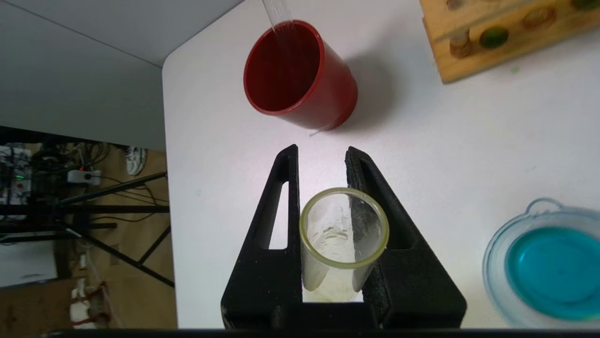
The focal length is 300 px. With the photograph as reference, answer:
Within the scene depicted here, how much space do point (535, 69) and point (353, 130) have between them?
0.511 ft

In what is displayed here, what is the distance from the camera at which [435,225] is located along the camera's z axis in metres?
0.259

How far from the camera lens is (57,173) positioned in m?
2.292

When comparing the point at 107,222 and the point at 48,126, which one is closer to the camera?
the point at 48,126

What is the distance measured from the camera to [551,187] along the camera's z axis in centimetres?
22.1

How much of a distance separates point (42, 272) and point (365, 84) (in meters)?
2.598

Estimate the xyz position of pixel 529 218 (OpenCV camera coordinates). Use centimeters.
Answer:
(17.3, 3.8, 22.3)

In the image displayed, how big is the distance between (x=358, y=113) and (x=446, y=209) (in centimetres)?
12.4

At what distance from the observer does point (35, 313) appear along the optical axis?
1779mm

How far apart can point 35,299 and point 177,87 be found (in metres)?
2.112

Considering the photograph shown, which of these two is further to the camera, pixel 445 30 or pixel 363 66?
pixel 363 66

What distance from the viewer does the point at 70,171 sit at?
6.759 ft

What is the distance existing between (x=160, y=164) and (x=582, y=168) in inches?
73.64

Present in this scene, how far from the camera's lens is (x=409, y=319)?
66 millimetres

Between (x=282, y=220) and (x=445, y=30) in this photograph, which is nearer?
(x=445, y=30)

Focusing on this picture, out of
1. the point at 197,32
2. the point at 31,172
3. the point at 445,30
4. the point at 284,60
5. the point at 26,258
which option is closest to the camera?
the point at 445,30

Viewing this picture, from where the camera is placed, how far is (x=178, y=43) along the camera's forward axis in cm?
48.5

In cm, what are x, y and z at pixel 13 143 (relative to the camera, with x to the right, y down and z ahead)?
(-208.0, -17.1, 219.9)

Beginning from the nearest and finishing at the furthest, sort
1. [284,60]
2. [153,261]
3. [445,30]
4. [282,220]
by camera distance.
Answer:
1. [445,30]
2. [284,60]
3. [282,220]
4. [153,261]

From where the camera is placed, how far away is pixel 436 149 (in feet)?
0.876

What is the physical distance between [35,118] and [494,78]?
824 mm

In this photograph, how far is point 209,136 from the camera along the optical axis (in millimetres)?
427

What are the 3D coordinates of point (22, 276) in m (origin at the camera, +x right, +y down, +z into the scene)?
(-1.766, 0.707, 1.930)
